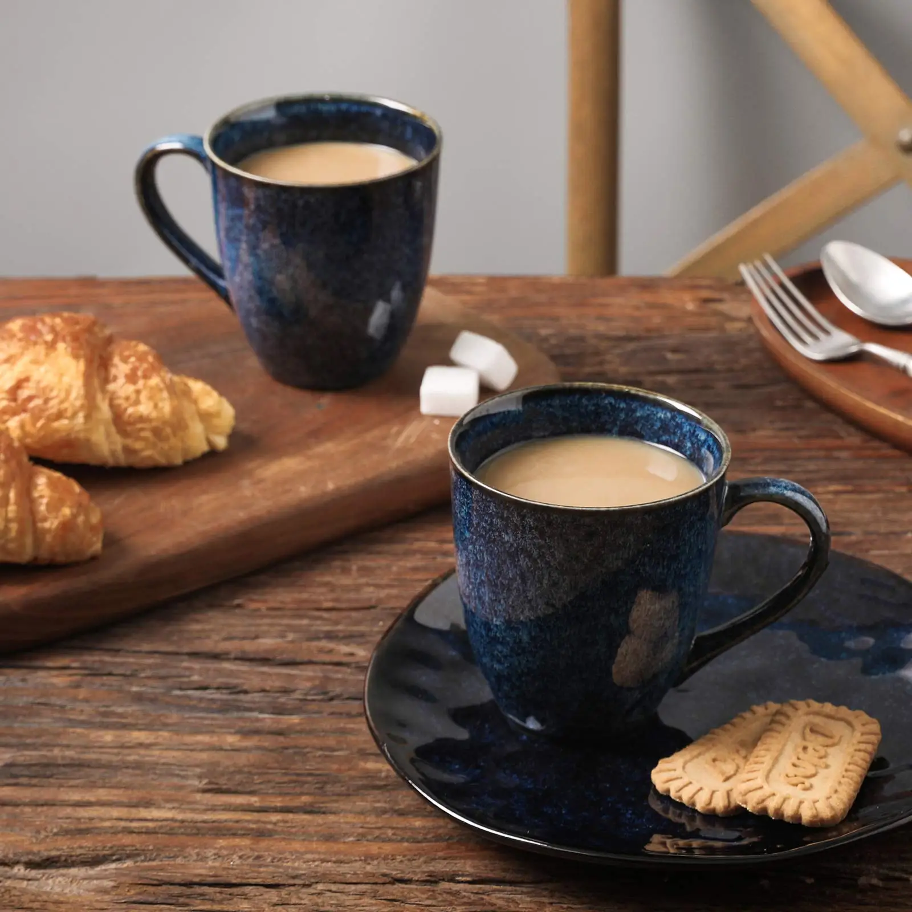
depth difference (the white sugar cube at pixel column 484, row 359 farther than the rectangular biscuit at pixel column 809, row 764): 285 millimeters
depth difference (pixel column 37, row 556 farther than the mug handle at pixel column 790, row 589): 96 millimeters
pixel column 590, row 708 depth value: 618 millimeters
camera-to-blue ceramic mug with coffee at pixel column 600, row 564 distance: 591 millimeters
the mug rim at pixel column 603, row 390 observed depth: 652 millimeters
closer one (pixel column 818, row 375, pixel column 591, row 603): Pixel column 591, row 603
